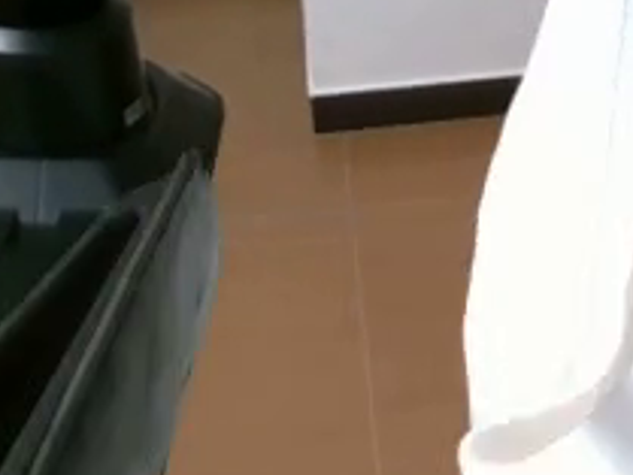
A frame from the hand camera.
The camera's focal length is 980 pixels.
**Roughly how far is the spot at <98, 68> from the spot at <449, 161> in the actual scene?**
Around 1.5 metres

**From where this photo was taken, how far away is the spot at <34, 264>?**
Around 0.5 metres

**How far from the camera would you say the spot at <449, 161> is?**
Around 1.9 metres

